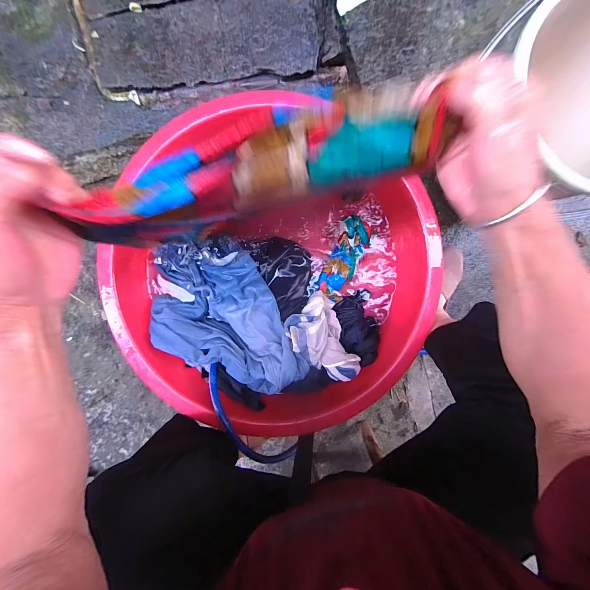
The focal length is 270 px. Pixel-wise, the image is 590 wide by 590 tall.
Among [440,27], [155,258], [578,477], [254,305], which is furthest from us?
[440,27]

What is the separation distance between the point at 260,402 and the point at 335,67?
95.0cm

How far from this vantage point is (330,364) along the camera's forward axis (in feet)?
1.895

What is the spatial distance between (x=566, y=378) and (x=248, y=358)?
0.484 meters

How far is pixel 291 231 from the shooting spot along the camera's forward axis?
2.096 feet

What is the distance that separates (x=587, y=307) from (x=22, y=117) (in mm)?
1203

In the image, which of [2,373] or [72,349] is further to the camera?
[72,349]

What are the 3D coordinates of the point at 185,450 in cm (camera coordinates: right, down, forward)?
(-20.0, 28.4, 49.7)

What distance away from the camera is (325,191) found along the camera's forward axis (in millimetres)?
631

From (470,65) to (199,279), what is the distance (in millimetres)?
568

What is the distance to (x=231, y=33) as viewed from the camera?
2.509ft

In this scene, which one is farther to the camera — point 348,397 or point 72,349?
point 72,349

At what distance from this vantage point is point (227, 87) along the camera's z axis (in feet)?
2.595

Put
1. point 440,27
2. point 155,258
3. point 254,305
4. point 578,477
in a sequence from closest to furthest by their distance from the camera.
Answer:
point 578,477
point 254,305
point 155,258
point 440,27

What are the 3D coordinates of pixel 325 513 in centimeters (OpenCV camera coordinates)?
(3.3, 23.9, 29.7)

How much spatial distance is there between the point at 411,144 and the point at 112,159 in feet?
2.653

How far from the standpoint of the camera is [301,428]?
22.70 inches

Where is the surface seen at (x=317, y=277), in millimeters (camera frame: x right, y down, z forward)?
(53, -41, 642)

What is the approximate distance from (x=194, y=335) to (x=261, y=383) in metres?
0.177

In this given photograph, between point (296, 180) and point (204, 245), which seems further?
point (204, 245)

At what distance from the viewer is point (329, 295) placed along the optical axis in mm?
642

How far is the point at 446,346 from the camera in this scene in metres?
0.507

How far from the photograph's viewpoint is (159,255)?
0.635 meters
